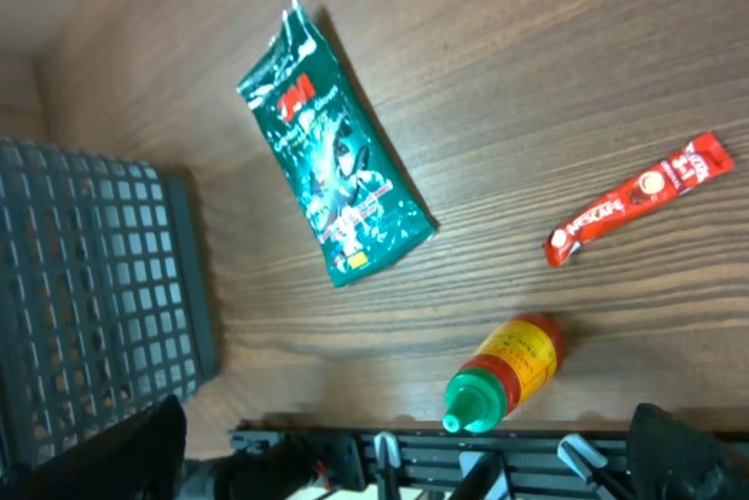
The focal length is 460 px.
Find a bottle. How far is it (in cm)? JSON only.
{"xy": [516, 362], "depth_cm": 32.3}
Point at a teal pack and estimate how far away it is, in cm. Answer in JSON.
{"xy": [363, 212], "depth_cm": 48.6}
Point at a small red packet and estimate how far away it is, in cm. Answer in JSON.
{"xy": [697, 164], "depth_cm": 33.9}
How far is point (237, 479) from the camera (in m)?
0.452
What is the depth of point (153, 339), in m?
0.590
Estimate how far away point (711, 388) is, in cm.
35.8
